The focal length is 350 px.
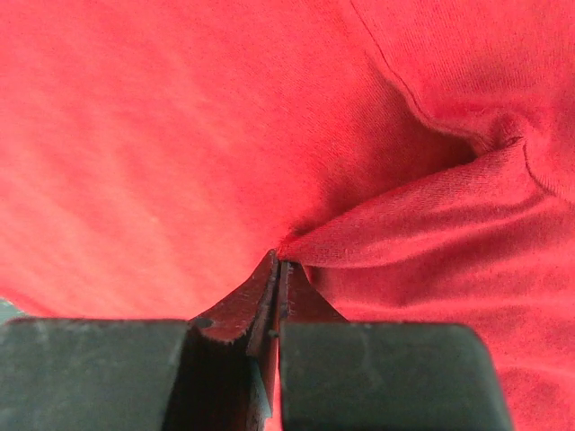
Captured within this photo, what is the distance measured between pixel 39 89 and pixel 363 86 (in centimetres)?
12.4

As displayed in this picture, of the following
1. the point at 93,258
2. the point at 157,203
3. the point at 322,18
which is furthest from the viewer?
the point at 93,258

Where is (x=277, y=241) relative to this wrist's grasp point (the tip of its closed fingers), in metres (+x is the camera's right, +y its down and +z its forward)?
(-0.003, -0.006, 0.012)

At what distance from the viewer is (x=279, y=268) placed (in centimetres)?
11.9

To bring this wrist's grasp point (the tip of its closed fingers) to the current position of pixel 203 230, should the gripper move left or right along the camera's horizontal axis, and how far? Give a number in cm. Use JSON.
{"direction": "left", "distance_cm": 3.7}

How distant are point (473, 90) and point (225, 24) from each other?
0.079m

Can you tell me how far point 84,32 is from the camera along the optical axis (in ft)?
0.390

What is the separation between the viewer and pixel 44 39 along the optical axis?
4.84 inches

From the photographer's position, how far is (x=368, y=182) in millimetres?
134

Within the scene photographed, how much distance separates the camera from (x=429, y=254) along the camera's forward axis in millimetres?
139

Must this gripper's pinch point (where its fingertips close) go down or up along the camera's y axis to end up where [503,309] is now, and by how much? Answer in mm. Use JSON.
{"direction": "down", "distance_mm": 23}

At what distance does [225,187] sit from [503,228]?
0.354 ft

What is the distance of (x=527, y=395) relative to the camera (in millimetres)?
185

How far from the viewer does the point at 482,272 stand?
13.4cm

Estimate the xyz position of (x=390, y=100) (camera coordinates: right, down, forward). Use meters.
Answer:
(0.031, -0.037, 0.113)

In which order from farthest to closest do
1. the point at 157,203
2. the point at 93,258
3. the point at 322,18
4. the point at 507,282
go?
the point at 93,258
the point at 157,203
the point at 507,282
the point at 322,18

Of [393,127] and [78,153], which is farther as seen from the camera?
[78,153]

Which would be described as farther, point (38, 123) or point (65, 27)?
point (38, 123)

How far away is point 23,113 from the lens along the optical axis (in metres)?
0.144

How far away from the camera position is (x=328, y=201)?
14.2 centimetres

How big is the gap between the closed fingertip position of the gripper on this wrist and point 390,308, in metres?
0.051

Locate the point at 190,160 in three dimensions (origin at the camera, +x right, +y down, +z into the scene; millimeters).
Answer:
(-42, -22, 143)

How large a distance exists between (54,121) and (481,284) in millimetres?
184

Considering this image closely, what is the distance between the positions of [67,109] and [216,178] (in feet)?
0.211

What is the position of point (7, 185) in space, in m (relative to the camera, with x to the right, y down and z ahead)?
(-0.141, -0.014, 0.172)

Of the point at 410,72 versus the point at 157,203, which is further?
the point at 157,203

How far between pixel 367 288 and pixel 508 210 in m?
0.063
